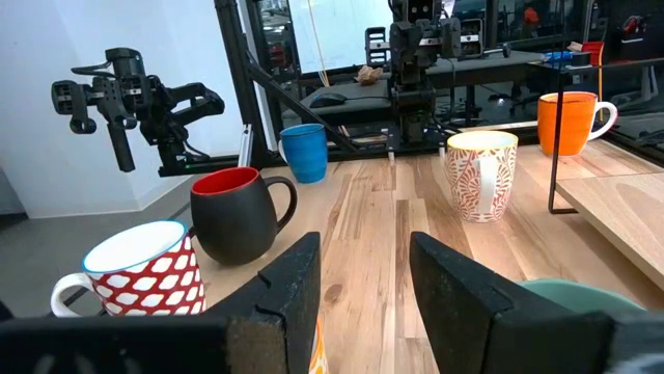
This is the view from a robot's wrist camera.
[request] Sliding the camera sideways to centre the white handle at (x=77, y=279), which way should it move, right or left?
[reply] left
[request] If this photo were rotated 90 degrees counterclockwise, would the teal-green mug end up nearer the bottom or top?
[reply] top
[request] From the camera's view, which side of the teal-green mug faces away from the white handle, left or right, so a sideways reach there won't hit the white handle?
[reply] right
